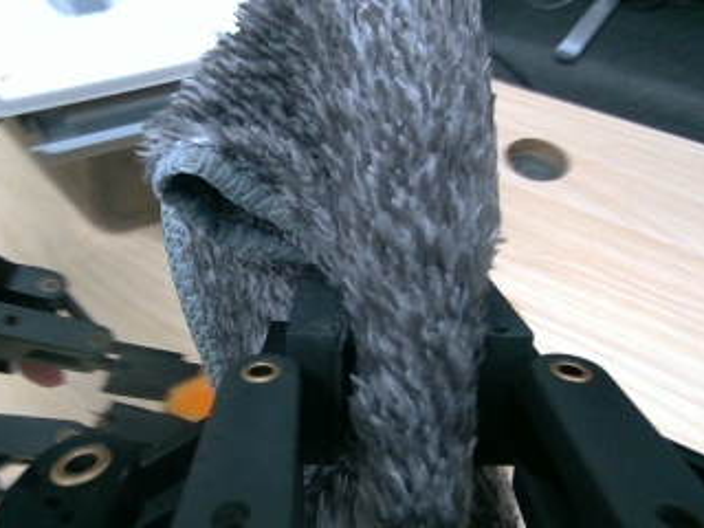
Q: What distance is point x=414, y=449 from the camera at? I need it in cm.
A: Estimated at 7.1 cm.
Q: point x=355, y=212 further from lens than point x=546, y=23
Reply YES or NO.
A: NO
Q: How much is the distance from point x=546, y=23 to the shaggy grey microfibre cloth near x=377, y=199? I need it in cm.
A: Best guess: 198.6 cm.
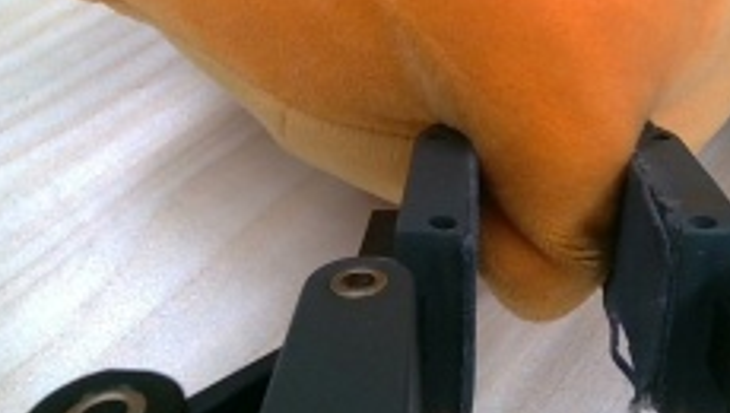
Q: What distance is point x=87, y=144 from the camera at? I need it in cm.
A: Estimated at 16.2 cm.
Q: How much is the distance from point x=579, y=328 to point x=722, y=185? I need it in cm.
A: Best guess: 5.7 cm.
